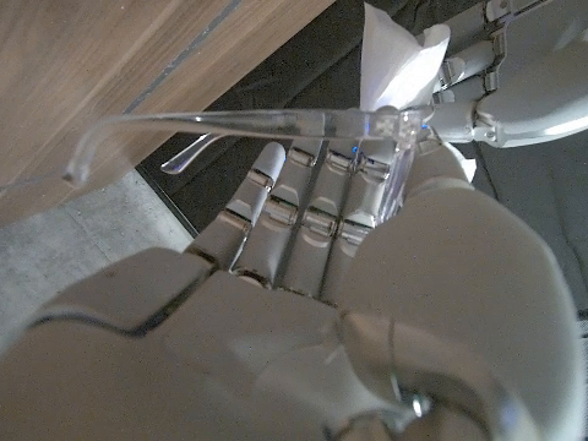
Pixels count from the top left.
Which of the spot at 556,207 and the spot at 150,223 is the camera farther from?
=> the spot at 150,223
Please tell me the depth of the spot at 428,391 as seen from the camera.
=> 4.7 cm
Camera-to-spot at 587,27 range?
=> 14.1 cm
